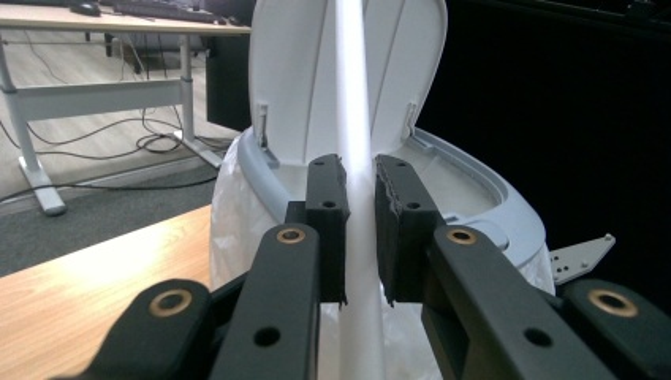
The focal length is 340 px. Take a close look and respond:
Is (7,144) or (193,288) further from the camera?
(7,144)

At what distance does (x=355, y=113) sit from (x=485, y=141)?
1.02 m

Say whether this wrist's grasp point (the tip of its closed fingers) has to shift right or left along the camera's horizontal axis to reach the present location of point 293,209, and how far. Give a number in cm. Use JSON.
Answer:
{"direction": "left", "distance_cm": 2.1}

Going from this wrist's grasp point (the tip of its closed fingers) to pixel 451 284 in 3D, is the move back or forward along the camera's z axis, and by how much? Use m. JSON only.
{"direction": "back", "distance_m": 0.045}

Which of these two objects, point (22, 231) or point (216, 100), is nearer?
point (22, 231)

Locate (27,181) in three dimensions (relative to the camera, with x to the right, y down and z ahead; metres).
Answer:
(-1.325, -0.039, 1.467)

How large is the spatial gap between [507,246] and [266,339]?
0.575 feet

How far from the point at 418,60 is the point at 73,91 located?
5.818 feet

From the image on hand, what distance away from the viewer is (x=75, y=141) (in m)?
1.84

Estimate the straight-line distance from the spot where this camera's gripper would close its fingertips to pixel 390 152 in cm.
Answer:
22.2

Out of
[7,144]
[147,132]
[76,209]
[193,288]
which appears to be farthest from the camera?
[147,132]

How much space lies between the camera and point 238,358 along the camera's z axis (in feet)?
0.16

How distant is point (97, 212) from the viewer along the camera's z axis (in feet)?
4.63

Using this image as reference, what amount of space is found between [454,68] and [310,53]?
2.997 feet

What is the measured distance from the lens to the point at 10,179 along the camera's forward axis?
146.9cm

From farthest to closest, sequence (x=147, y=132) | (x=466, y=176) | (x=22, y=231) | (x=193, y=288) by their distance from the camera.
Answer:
1. (x=147, y=132)
2. (x=22, y=231)
3. (x=466, y=176)
4. (x=193, y=288)

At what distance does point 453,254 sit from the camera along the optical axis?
69 millimetres

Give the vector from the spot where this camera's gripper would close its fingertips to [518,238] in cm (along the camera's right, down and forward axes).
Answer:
(9.6, 2.6, 8.7)

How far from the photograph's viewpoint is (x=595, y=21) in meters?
0.79

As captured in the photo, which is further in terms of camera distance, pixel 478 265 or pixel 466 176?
pixel 466 176

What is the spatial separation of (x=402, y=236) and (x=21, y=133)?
1896 millimetres

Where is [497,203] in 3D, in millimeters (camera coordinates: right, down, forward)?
(120, 10, 254)

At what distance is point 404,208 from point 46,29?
1416 millimetres

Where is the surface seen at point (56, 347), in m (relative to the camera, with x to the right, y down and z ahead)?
(-0.278, 0.156, 0.339)

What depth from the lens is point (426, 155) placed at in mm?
314

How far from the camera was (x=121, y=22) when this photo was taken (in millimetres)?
1203

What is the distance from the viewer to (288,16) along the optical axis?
219 mm
